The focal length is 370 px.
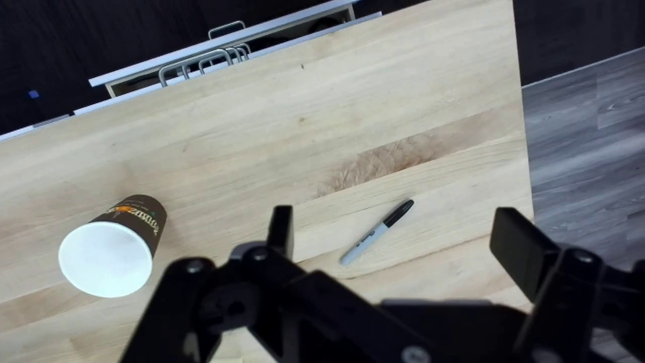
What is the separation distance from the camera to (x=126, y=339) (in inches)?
21.44

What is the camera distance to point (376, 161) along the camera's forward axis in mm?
496

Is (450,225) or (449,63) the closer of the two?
(449,63)

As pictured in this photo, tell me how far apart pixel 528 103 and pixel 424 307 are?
158.9cm

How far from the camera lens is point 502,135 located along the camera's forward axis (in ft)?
1.656

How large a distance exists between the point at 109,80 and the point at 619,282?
3.832 feet

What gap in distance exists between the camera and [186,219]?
0.492 m

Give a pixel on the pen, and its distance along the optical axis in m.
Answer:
[376, 233], 0.523 m

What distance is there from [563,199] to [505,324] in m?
1.817

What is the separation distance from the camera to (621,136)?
1.536 meters

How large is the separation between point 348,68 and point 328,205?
18.3 cm

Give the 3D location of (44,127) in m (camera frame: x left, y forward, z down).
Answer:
(0.328, 0.433, -0.065)

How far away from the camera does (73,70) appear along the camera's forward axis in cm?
118.0

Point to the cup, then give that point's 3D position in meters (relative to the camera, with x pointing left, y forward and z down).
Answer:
[106,260], at (0.228, 0.387, 0.081)

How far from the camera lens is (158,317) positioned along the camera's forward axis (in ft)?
0.286

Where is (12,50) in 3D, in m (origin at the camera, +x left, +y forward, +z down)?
(0.957, 1.137, -0.405)

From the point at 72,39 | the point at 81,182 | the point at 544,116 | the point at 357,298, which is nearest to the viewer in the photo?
the point at 357,298

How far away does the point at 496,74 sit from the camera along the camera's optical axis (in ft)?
1.558

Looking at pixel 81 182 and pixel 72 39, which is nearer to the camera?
pixel 81 182
